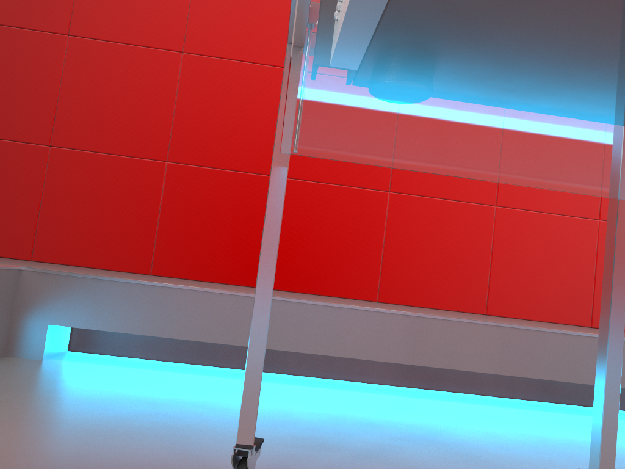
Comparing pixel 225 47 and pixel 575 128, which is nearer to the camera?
pixel 575 128

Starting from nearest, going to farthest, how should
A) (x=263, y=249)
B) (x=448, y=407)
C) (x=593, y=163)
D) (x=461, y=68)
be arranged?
(x=461, y=68) → (x=593, y=163) → (x=263, y=249) → (x=448, y=407)

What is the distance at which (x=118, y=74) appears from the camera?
2386 millimetres

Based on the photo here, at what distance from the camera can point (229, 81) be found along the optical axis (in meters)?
2.43

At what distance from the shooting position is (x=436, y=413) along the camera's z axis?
1.45 m

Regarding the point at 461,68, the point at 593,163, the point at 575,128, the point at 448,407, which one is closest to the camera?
the point at 461,68

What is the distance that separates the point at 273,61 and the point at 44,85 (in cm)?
100

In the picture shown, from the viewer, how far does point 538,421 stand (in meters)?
1.50

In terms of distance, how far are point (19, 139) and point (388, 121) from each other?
226 cm

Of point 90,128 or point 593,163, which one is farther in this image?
point 90,128

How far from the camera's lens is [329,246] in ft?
7.90

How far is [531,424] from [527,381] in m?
0.40

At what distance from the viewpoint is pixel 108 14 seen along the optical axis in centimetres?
240

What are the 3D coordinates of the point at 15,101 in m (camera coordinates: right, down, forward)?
(-1.28, -0.58, 2.34)

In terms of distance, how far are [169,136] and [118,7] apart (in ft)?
2.05

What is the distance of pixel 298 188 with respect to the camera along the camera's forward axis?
2.42 m

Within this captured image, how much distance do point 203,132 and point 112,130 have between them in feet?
1.29

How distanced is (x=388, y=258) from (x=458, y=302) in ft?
1.22

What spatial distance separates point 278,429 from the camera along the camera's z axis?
1.11m

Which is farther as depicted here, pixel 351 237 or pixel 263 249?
pixel 351 237

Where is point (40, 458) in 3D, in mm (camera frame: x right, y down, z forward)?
(-406, 334, 807)

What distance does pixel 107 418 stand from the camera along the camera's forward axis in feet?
3.44

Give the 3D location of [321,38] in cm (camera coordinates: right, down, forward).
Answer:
(1, -13, 37)
